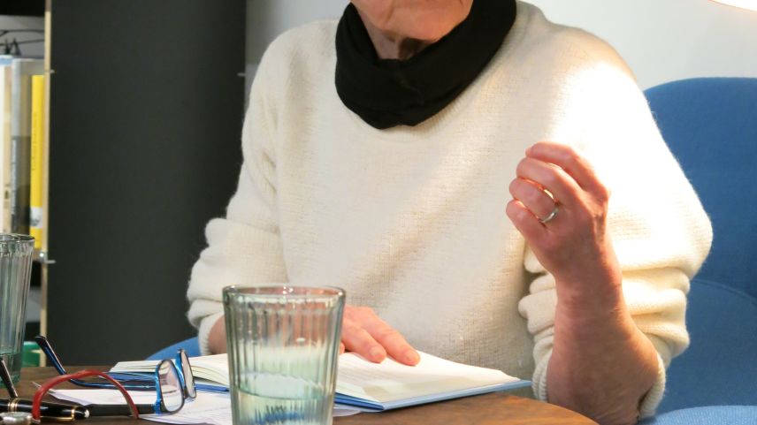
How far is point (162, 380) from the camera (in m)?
1.82
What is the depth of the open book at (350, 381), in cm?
191.1
